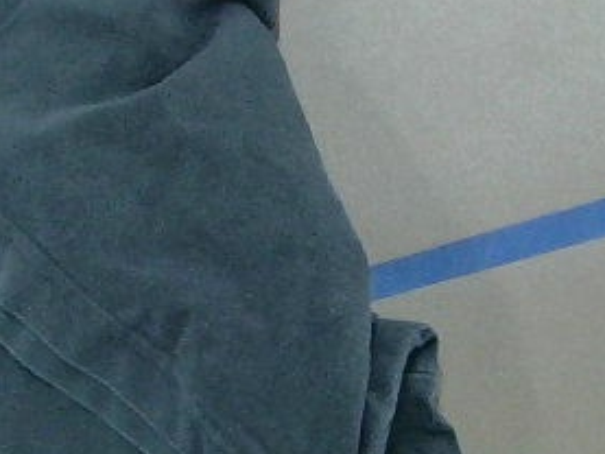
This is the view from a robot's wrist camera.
1. Guess how far pixel 531,55 is from the lens. Answer in inches.
11.6
2. Please estimate how far pixel 562,380 lies from pixel 223,123. Answer in inches.
4.5
3. Roughly how far is pixel 431,236 from pixel 234,55 in the actual scene, in inches?
2.9
4. Camera-to-pixel 223,123 range, in inches?
11.0
5. Report the depth value at pixel 14,378. Answer in inches.
12.0
6. What is the true 3D distance from pixel 14,378 to pixel 531,55, in inches?
7.1
